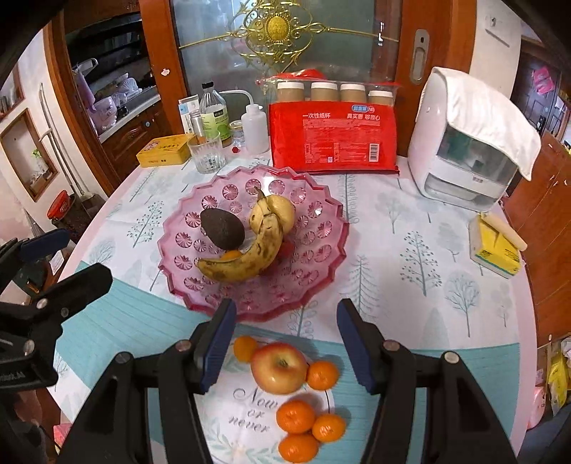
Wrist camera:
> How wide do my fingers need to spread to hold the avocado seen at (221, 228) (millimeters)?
To fit around the avocado seen at (221, 228), the fingers should spread 53 mm.
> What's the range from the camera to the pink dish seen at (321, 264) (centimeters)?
From the viewpoint of this photo, the pink dish seen at (321, 264) is 28 cm away.
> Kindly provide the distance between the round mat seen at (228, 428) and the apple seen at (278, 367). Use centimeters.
distance from the round mat seen at (228, 428) to the apple seen at (278, 367) is roughly 13 cm
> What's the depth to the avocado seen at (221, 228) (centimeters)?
From the lens, the avocado seen at (221, 228) is about 32 cm away.
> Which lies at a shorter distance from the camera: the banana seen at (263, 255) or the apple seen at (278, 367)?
In the depth comparison of the banana seen at (263, 255) and the apple seen at (278, 367), the closer one is the apple.
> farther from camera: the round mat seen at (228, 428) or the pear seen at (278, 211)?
Of the pair the round mat seen at (228, 428) and the pear seen at (278, 211), the one farther out is the pear.
